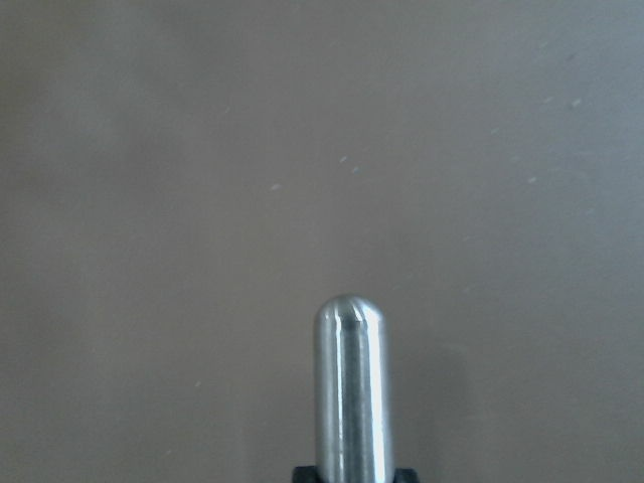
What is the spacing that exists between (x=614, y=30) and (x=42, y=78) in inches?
11.05

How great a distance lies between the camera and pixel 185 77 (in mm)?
225

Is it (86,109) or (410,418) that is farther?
(86,109)

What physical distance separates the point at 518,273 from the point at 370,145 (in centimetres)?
8.8

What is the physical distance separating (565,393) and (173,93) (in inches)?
8.69

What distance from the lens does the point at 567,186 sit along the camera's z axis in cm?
21.4

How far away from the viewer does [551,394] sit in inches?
7.71

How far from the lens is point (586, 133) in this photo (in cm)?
22.0

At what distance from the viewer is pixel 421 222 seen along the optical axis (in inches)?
8.30

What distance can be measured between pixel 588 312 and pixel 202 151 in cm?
18.6

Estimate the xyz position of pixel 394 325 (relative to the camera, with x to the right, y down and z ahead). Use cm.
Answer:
(3.1, 3.5, 20.1)

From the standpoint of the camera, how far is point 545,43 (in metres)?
0.23

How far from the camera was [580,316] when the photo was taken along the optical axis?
0.20 meters

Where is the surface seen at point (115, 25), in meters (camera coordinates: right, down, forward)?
(-0.102, -0.108, 0.230)

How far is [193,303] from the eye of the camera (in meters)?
0.20

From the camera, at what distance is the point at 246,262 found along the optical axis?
8.13 inches

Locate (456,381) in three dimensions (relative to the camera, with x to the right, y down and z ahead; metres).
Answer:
(0.056, 0.058, 0.197)

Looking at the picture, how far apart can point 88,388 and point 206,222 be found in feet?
0.28

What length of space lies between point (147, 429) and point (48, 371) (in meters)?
0.05

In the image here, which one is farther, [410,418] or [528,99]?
[528,99]
